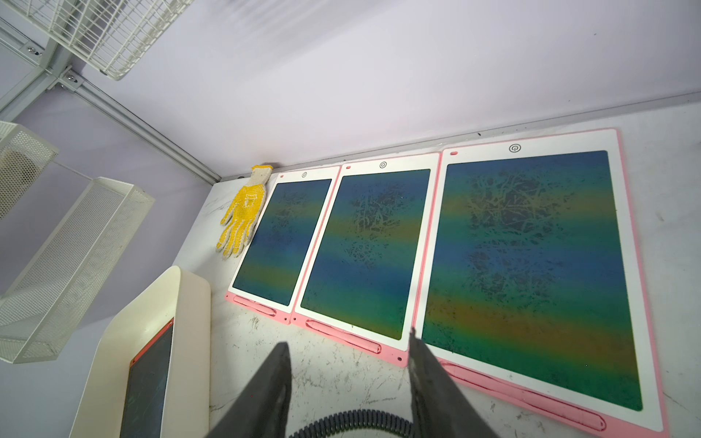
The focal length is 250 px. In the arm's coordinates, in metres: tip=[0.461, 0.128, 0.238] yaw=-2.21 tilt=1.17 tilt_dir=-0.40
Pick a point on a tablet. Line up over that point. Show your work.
Tablet: pixel (266, 279)
Spot straight below the gripper: (452, 390)
Gap right in the picture ~ -0.289 m
Gap up in the picture ~ 0.168 m
Picture right, in the arm's axes = (cos(yaw), sin(yaw)) = (cos(-2.21), sin(-2.21)) = (-0.597, -0.803)
Picture up, in the arm's axes = (-sin(yaw), cos(yaw)) = (0.803, -0.597)
Move = gap right * picture right + gap up * picture up = -0.289 * (-0.597, -0.803) + 0.168 * (0.803, -0.597) = (0.307, 0.132) m
New position = tip + move = (0.461, 0.128) + (0.307, 0.132) = (0.768, 0.260) m
Length of the move = sqrt(0.307**2 + 0.132**2) = 0.334 m
Lined up already (within 0.02 m)? 0.334 >= 0.02, so no
